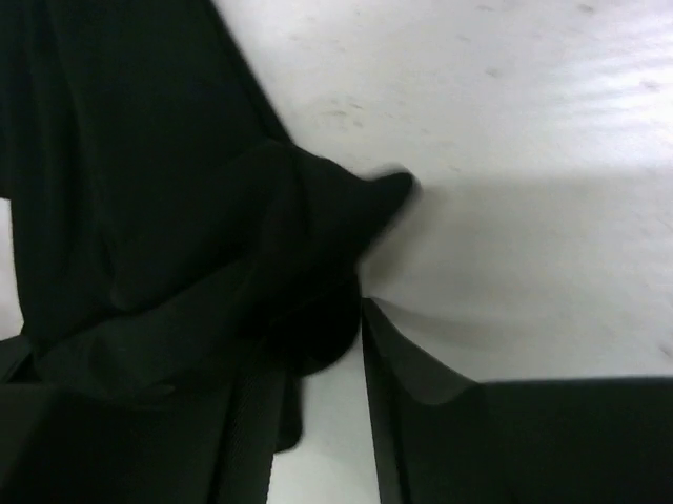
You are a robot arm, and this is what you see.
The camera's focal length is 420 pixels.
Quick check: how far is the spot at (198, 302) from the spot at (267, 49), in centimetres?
roughly 10.3 centimetres
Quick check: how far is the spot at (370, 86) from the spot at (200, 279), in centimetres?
roughly 10.1 centimetres
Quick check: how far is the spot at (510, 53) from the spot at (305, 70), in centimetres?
roughly 6.9 centimetres
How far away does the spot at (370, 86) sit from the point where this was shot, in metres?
roughly 0.134 metres
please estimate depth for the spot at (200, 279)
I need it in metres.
roughly 0.172 metres
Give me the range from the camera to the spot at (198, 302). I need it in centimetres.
roughly 17.0 centimetres
